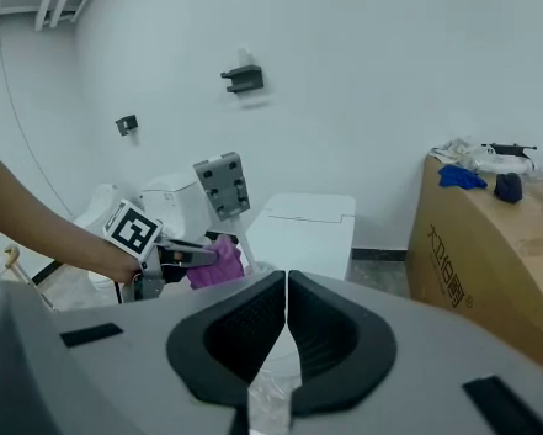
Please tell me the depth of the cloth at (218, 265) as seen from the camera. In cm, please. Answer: approximately 37.7 cm
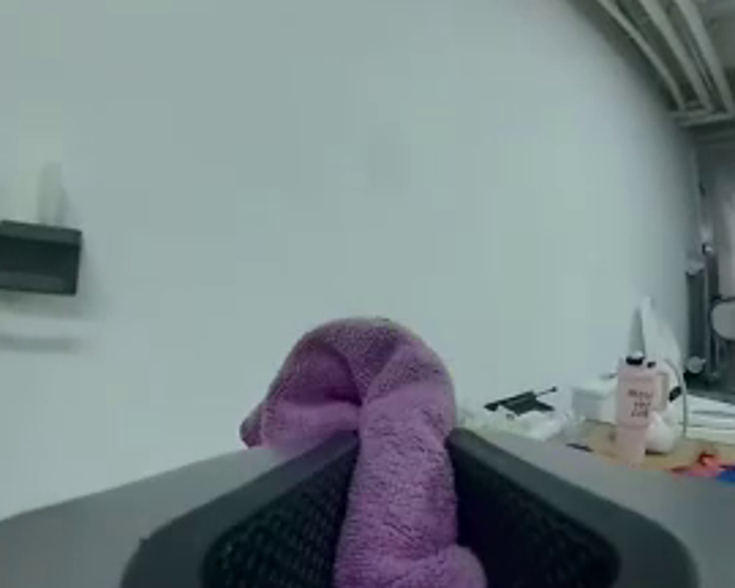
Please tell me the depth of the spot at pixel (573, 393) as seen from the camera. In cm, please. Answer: approximately 132.2 cm
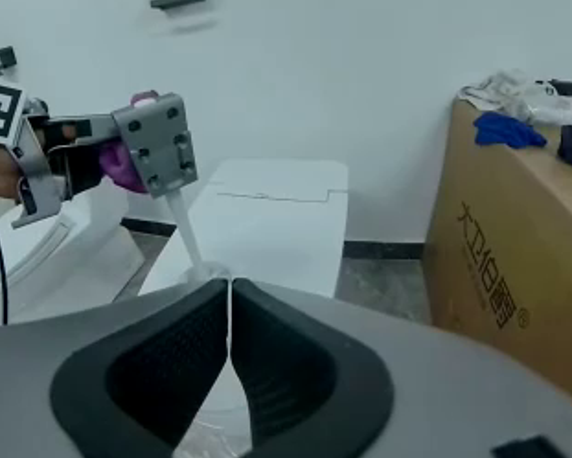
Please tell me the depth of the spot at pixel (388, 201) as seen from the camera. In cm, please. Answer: approximately 99.6 cm
